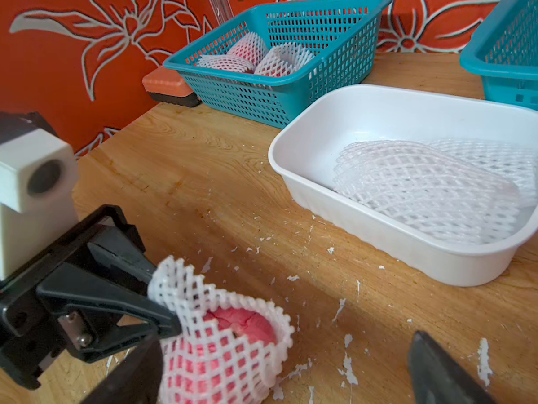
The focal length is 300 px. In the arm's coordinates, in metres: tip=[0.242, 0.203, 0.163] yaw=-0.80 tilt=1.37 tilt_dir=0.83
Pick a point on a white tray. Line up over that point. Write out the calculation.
White tray: at (361, 113)
Going straight down, the gripper lands: below the picture
Error right in the picture ≈ 0.065 m
Error up in the picture ≈ 0.318 m
Picture right, in the arm's axes = (cos(yaw), sin(yaw)) = (cos(-0.80), sin(-0.80)) = (0.697, -0.717)
Picture up, in the arm's axes = (-sin(yaw), cos(yaw)) = (0.717, 0.697)
Move = error right × picture right + error up × picture up = 0.065 × (0.697, -0.717) + 0.318 × (0.717, 0.697) = (0.273, 0.175) m
Target = tip + move = (0.242, 0.203) + (0.273, 0.175) = (0.515, 0.378) m
Length of the move = √(0.273² + 0.175²) = 0.324 m
Already lined up (within 0.02 m)? 0.324 ≥ 0.02, so no
